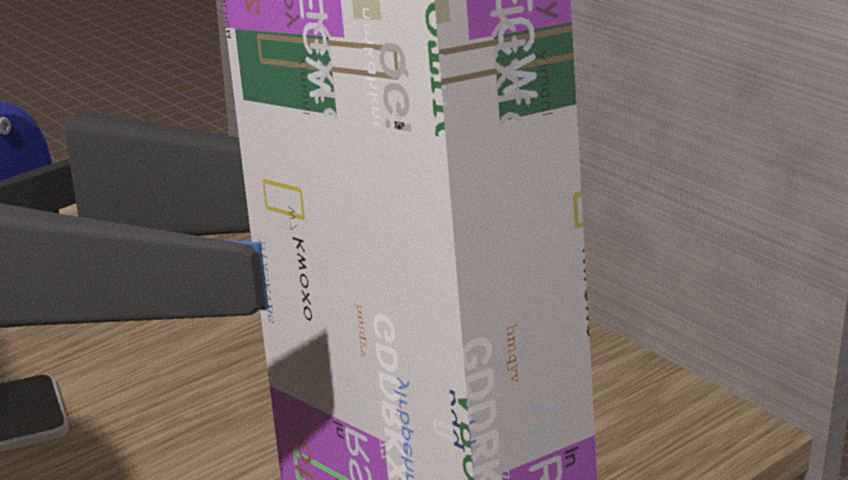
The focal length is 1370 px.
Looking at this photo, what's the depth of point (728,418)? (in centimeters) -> 87.3
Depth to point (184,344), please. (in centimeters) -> 96.6
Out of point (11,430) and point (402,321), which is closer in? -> point (402,321)
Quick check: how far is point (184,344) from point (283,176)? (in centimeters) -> 65.9
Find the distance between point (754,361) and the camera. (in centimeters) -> 87.4
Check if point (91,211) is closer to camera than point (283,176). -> no
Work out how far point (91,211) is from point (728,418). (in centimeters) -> 55.8
